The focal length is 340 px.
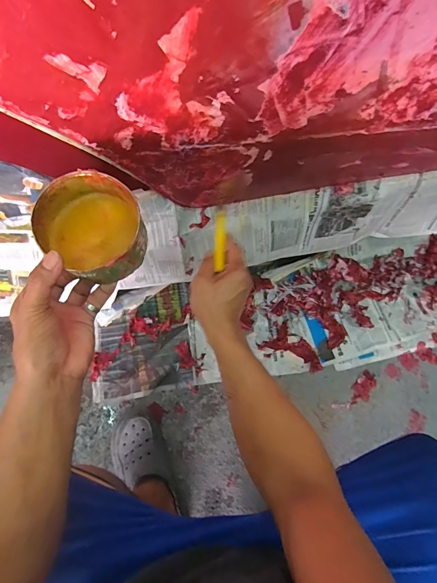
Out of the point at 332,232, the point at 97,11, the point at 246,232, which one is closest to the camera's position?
the point at 97,11

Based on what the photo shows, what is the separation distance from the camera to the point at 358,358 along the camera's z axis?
835 mm

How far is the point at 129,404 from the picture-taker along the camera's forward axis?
0.806 meters

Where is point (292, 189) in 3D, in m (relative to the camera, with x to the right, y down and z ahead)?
(0.132, -0.182, 0.600)

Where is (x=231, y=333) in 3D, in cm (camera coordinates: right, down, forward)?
(1.7, 5.2, 41.7)

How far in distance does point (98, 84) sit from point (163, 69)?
0.062 meters

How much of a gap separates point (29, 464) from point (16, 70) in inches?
13.48

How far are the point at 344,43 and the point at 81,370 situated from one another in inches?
16.23

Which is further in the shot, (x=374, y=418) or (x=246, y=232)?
(x=374, y=418)

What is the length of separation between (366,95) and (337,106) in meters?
0.035

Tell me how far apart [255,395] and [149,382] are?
0.493 meters

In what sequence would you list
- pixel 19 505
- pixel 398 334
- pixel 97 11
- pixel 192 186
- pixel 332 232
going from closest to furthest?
1. pixel 97 11
2. pixel 19 505
3. pixel 192 186
4. pixel 332 232
5. pixel 398 334

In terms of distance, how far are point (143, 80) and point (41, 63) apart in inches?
3.41

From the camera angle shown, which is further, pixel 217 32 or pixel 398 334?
pixel 398 334

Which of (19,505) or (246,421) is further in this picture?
(246,421)

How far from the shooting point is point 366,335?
0.849 m

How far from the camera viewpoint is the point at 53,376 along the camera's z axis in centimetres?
31.3

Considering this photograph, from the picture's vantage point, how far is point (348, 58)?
344mm

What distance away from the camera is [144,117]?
35.4 centimetres

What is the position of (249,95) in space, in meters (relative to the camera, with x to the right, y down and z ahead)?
(0.034, -0.212, 0.363)

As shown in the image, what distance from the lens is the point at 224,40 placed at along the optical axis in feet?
1.000

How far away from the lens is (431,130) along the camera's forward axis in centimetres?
46.5

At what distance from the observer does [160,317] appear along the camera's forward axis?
881mm
